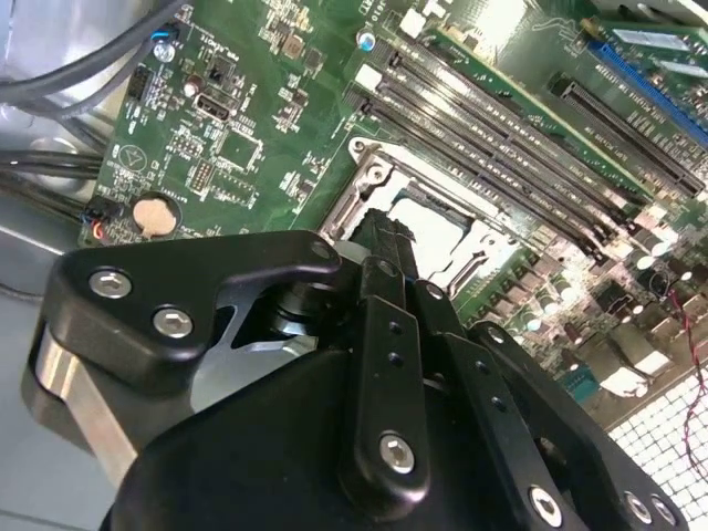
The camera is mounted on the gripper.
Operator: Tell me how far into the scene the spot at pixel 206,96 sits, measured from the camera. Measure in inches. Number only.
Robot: 6.8
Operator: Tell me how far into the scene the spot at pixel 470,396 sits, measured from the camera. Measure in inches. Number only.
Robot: 3.2
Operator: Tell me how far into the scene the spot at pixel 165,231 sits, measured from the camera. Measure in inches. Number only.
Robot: 8.4
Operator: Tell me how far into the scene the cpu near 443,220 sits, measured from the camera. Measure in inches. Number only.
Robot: 8.3
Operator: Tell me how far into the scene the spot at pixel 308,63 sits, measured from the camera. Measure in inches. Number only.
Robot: 7.0
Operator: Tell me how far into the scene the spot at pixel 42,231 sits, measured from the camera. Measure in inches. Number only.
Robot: 8.6
